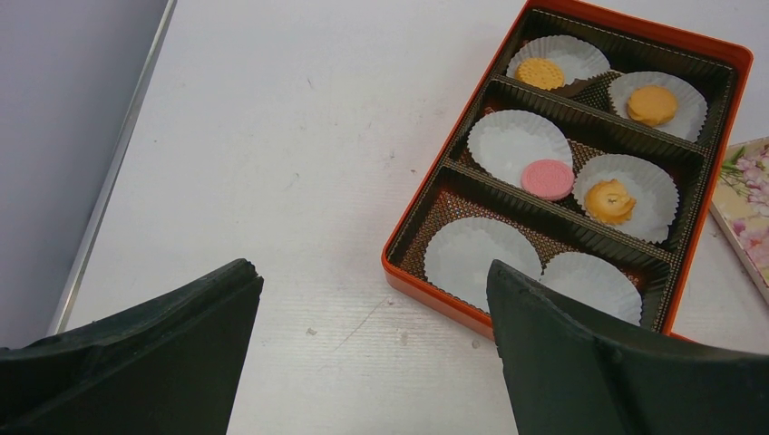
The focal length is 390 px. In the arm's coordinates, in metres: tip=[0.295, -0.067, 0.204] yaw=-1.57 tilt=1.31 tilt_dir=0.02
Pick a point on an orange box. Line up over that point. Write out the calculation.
Orange box: pixel (645, 45)
Going straight down, the gripper lands at: (391, 338)
Error right in the picture ≈ 0.243 m
Error up in the picture ≈ 0.263 m
Picture right, in the arm's axes = (cos(yaw), sin(yaw)) = (cos(-1.57), sin(-1.57)) = (0.001, -1.000)
Picture up, in the arm's axes = (-sin(yaw), cos(yaw)) = (1.000, 0.001)
Move = error right × picture right + error up × picture up = 0.243 × (0.001, -1.000) + 0.263 × (1.000, 0.001) = (0.263, -0.243) m
Target = tip + move = (0.295, -0.067) + (0.263, -0.243) = (0.558, -0.310) m
Distance to move = √(0.263² + (-0.243)²) = 0.358 m
Lined up already (within 0.02 m)? 0.358 ≥ 0.02, so no
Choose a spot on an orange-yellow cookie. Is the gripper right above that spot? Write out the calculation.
Orange-yellow cookie: pixel (538, 72)
Going straight down, the gripper lands at: (391, 338)
Error right in the picture ≈ 0.149 m
Error up in the picture ≈ 0.257 m
Picture right, in the arm's axes = (cos(yaw), sin(yaw)) = (cos(-1.57), sin(-1.57)) = (0.001, -1.000)
Picture up, in the arm's axes = (-sin(yaw), cos(yaw)) = (1.000, 0.001)
Move = error right × picture right + error up × picture up = 0.149 × (0.001, -1.000) + 0.257 × (1.000, 0.001) = (0.257, -0.149) m
Target = tip + move = (0.295, -0.067) + (0.257, -0.149) = (0.552, -0.216) m
Distance to move = √(0.257² + (-0.149)²) = 0.297 m
Lined up (within 0.02 m)? 0.297 ≥ 0.02, so no
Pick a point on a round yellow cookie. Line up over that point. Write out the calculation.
Round yellow cookie: pixel (609, 203)
Going straight down, the gripper lands at: (391, 338)
Error right in the picture ≈ 0.193 m
Error up in the picture ≈ 0.114 m
Picture right, in the arm's axes = (cos(yaw), sin(yaw)) = (cos(-1.57), sin(-1.57)) = (0.001, -1.000)
Picture up, in the arm's axes = (-sin(yaw), cos(yaw)) = (1.000, 0.001)
Move = error right × picture right + error up × picture up = 0.193 × (0.001, -1.000) + 0.114 × (1.000, 0.001) = (0.114, -0.193) m
Target = tip + move = (0.295, -0.067) + (0.114, -0.193) = (0.409, -0.260) m
Distance to move = √(0.114² + (-0.193)²) = 0.224 m
Lined up already (within 0.02 m)? 0.224 ≥ 0.02, so no
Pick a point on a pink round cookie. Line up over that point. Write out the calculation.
Pink round cookie: pixel (549, 174)
Going straight down, the gripper lands at: (391, 338)
Error right in the picture ≈ 0.142 m
Error up in the picture ≈ 0.140 m
Picture right, in the arm's axes = (cos(yaw), sin(yaw)) = (cos(-1.57), sin(-1.57)) = (0.001, -1.000)
Picture up, in the arm's axes = (-sin(yaw), cos(yaw)) = (1.000, 0.001)
Move = error right × picture right + error up × picture up = 0.142 × (0.001, -1.000) + 0.140 × (1.000, 0.001) = (0.140, -0.142) m
Target = tip + move = (0.295, -0.067) + (0.140, -0.142) = (0.435, -0.209) m
Distance to move = √(0.140² + (-0.142)²) = 0.199 m
Lined up already (within 0.02 m)? 0.199 ≥ 0.02, so no
